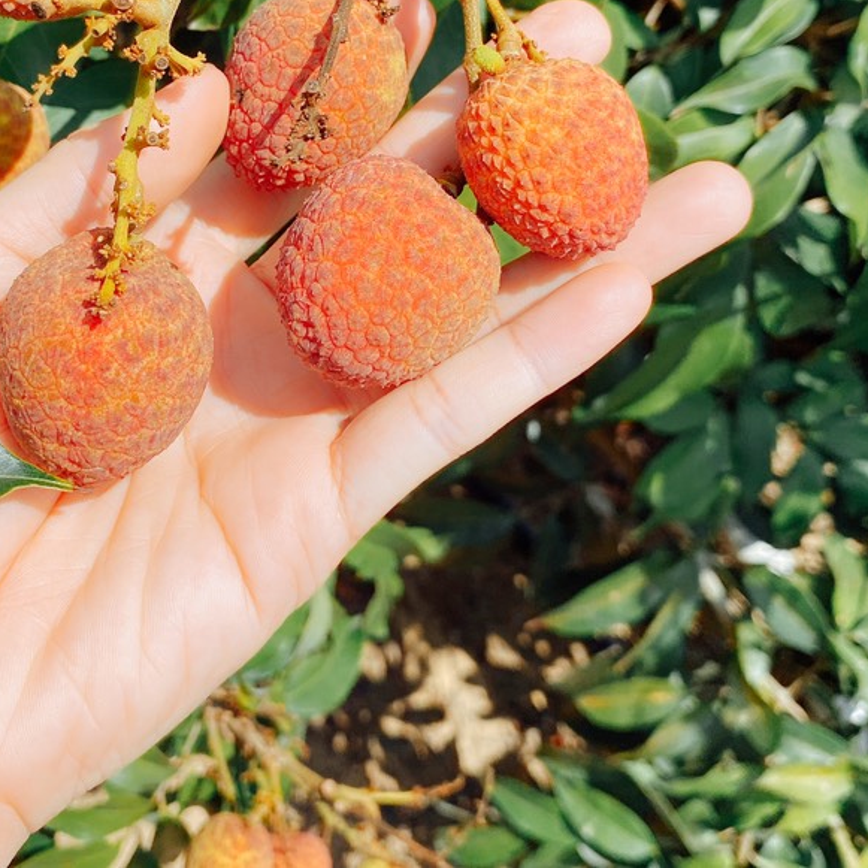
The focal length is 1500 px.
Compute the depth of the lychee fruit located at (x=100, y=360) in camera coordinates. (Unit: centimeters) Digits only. 23
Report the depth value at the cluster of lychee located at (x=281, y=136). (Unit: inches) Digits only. 10
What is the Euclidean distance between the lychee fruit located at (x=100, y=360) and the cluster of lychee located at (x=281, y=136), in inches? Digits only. 2
